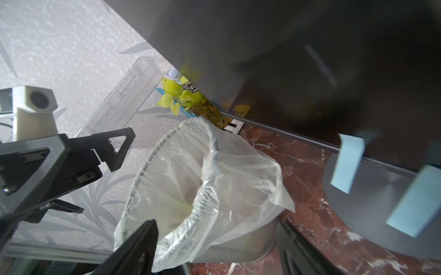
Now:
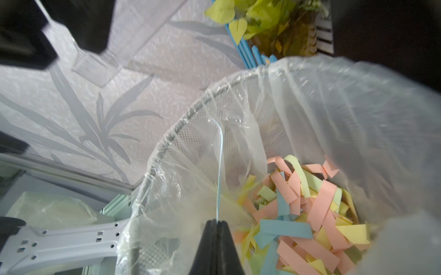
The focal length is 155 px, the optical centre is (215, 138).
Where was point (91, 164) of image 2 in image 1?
[83, 238]
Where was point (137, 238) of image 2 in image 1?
[125, 227]
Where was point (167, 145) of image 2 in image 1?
[139, 178]
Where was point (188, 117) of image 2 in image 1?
[149, 160]
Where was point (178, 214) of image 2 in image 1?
[150, 216]
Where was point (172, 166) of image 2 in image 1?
[143, 189]
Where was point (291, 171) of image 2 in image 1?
hidden
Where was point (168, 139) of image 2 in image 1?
[140, 174]
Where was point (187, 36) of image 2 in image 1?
[151, 116]
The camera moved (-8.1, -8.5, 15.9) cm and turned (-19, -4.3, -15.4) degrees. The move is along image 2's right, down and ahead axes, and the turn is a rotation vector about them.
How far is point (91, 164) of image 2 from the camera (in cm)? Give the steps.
Same point in image 1: (83, 238)
Lens distortion: small, but non-square pixels can throw off triangulation
Depth: about 55.3 cm
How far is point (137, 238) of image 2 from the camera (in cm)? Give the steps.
Same point in image 1: (125, 227)
Lens distortion: small, but non-square pixels can throw off triangulation
Depth: about 14.8 cm
